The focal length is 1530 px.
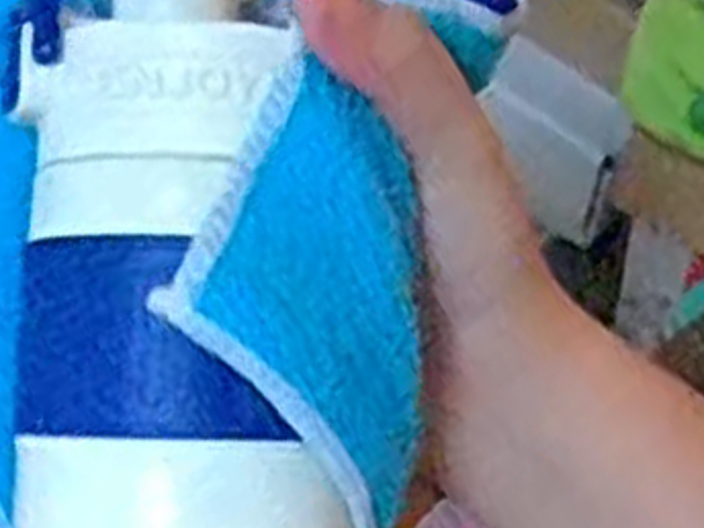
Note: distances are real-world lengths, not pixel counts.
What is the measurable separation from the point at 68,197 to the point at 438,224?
0.08m

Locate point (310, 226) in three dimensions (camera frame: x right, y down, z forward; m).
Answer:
(-0.008, -0.007, 0.293)

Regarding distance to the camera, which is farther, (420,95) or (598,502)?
(598,502)

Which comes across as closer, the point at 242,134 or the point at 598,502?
the point at 242,134

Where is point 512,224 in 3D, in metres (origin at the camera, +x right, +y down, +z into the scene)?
(0.035, -0.009, 0.333)

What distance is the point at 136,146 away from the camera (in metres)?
0.30

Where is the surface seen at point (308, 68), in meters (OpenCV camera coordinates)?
(-0.008, -0.037, 0.296)

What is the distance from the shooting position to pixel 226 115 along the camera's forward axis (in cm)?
29.5

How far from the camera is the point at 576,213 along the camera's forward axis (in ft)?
2.63

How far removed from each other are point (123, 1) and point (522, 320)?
0.354 ft

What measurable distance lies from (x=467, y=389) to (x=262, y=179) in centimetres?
8.3

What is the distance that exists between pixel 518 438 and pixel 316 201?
0.279 feet

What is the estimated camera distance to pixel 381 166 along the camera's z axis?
305mm

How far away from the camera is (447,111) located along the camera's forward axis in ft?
1.05

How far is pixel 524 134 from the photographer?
787 mm

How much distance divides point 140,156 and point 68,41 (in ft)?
0.09

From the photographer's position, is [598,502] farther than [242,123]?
Yes

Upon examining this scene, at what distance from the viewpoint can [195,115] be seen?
29.6 centimetres

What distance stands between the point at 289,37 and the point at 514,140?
0.50m

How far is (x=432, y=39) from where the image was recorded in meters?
0.31

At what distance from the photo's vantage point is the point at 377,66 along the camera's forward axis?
0.30m
